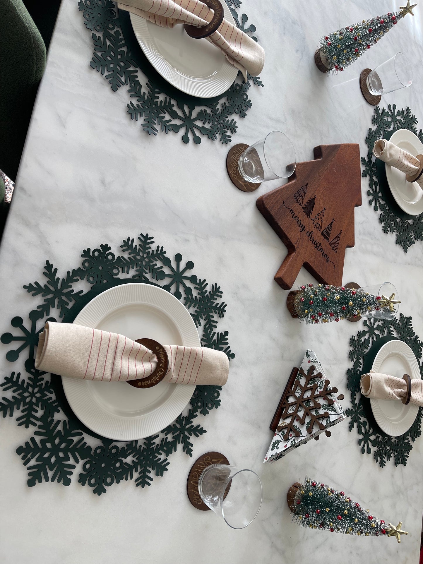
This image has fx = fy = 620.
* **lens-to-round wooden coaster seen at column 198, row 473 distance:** 1.102 m.
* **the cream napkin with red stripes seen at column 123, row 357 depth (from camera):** 0.963 m.
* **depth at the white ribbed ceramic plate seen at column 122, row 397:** 1.015 m.
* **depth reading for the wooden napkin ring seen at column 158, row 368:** 0.983 m.
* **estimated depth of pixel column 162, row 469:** 1.065 m.
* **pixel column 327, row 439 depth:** 1.321 m.
